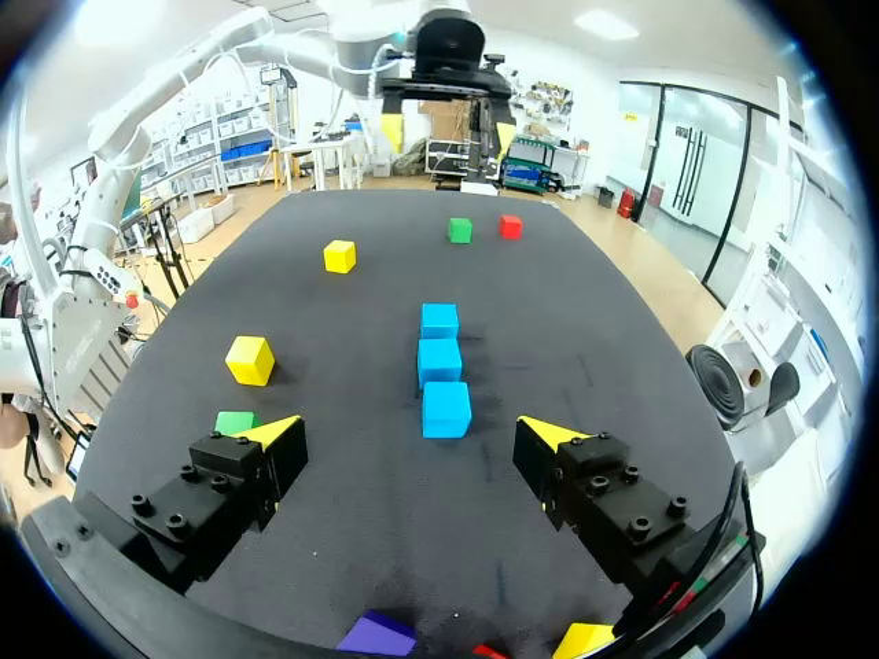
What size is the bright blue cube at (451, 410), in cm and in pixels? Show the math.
Physical span: about 3.0 cm
Opposite edges: (423, 410), (470, 410)
Span in pixels = 470 - 423 = 47 px
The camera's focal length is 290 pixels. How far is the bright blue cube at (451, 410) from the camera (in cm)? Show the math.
Depth = focal length * physical span / span in pixels = 290 * 3.0 / 47 = 18.5 cm
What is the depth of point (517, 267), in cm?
38.8
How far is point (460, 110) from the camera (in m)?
3.06
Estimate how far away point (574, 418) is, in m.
0.20
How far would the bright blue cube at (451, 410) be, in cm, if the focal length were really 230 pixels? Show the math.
Depth = focal length * physical span / span in pixels = 230 * 3.0 / 47 = 14.7 cm
